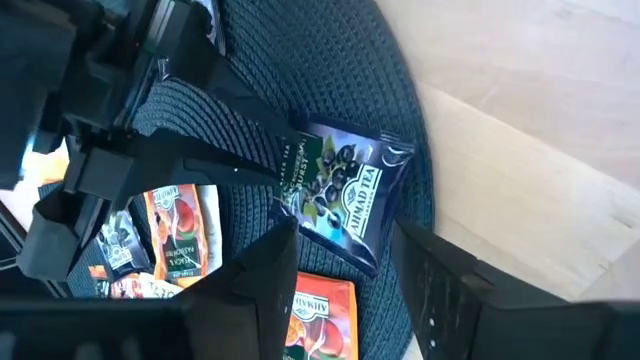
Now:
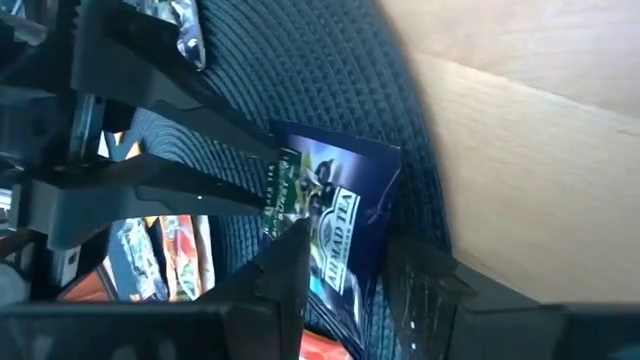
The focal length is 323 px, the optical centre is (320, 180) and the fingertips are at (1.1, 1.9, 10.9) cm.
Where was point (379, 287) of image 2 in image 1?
[387, 247]
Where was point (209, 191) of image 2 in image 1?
[243, 165]
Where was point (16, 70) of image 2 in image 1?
[106, 52]
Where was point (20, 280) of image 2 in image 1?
[73, 238]
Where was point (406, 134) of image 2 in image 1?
[411, 135]
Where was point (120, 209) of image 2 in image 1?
[168, 177]
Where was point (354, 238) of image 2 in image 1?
[375, 199]
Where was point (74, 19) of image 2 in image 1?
[155, 7]
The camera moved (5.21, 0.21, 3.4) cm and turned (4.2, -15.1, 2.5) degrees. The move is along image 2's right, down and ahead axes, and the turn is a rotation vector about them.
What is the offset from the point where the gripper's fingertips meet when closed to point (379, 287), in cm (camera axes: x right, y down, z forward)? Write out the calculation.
Match in image 1: (387, 247)
Lens distortion: small
With the camera's turn undone = (387, 247) rotated by (-4.2, 15.1, -2.5) degrees = (490, 275)
Disparity in x = 490 − 379 = 111 px
Pixels from centre = 490 − 320 = 170 px
Depth = (focal length × move right − pixels from centre × move ahead) / disparity = (323 × 5.21 − 170 × 3.4) / 111 = (1682.83 − 578) / 111 = 1104.83 / 111 = 10.0 cm
Right of the camera = (x − centre x) × depth / focal length = (379 − 320) × 10.0 / 323 = 1.8 cm
Down from the camera = (y − centre y) × depth / focal length = (287 − 180) × 10.0 / 323 = 3.3 cm
Offset = (right, down, depth) − fingertips = (1.8, 3.3, 10.0) − (1.1, 1.9, 10.9) = (0.7, 1.4, -0.9) cm
Would the fingertips close on that exact spot? maybe
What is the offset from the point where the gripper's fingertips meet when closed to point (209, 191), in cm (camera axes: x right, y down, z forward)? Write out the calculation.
Match in image 1: (243, 165)
Lens distortion: small
With the camera's turn undone = (243, 165) rotated by (-4.2, 15.1, -2.5) degrees = (330, 190)
Disparity in x = 330 − 209 = 121 px
Pixels from centre = 330 − 320 = 10 px
Depth = (focal length × move right − pixels from centre × move ahead) / disparity = (323 × 5.21 − 10 × 3.4) / 121 = (1682.83 − 34) / 121 = 1648.83 / 121 = 13.6 cm
Right of the camera = (x − centre x) × depth / focal length = (209 − 320) × 13.6 / 323 = -4.7 cm
Down from the camera = (y − centre y) × depth / focal length = (191 − 180) × 13.6 / 323 = 0.5 cm
Offset = (right, down, depth) − fingertips = (-4.7, 0.5, 13.6) − (1.1, 1.9, 10.9) = (-5.8, -1.4, 2.7) cm
Would the fingertips close on that exact spot? no
